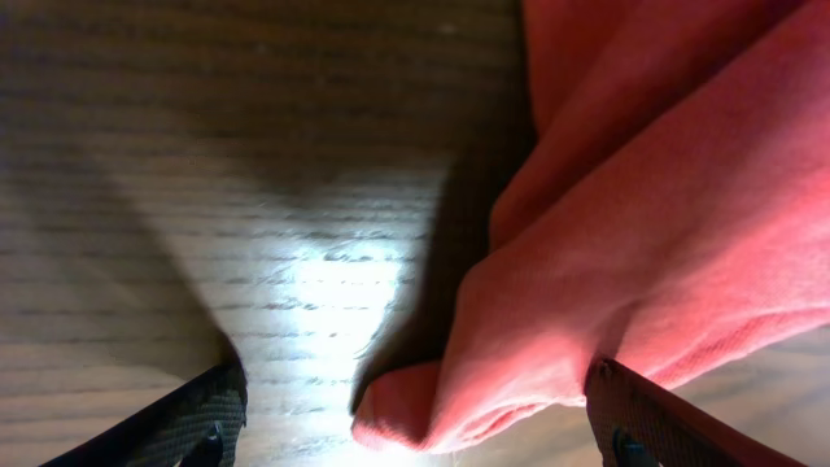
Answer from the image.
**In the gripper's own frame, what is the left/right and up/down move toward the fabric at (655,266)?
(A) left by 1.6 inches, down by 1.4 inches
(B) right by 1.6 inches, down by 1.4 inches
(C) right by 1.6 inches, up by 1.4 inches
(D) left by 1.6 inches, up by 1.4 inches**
(C)

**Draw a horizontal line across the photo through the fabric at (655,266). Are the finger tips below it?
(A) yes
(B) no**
(A)

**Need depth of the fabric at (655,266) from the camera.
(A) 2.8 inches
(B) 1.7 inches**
(A)

